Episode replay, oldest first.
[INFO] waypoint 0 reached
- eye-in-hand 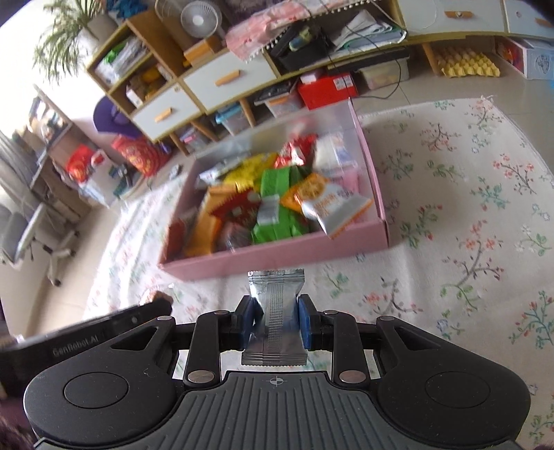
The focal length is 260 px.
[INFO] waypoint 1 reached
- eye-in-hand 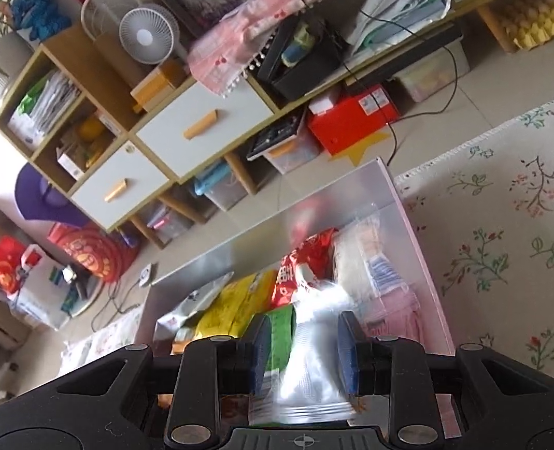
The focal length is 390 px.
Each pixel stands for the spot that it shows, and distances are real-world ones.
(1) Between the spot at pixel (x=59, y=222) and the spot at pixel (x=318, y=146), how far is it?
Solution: 104.7 cm.
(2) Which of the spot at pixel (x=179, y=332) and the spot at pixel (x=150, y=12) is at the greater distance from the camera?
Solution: The spot at pixel (x=150, y=12).
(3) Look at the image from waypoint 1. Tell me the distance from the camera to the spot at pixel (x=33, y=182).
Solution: 122.3 cm.
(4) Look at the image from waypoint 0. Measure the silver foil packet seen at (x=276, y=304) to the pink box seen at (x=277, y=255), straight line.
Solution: 10.6 cm.
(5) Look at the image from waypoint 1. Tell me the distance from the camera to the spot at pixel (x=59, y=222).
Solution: 136.6 cm.
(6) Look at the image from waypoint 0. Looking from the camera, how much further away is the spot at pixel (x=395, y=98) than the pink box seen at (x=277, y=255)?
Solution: 55.6 cm.
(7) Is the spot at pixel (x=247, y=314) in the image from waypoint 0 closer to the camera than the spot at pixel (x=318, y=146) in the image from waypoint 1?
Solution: Yes.
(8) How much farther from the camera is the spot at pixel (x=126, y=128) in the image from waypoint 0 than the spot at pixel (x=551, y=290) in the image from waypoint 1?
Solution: 97.8 cm.
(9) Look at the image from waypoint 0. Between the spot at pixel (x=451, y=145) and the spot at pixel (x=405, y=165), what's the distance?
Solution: 6.6 cm.
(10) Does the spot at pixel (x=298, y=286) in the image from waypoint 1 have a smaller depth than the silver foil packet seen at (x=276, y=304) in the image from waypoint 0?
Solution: No.
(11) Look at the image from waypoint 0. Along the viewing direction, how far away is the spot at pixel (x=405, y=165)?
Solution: 24.7 cm.
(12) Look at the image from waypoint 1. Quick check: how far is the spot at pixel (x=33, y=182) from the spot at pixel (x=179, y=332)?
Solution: 126.1 cm.
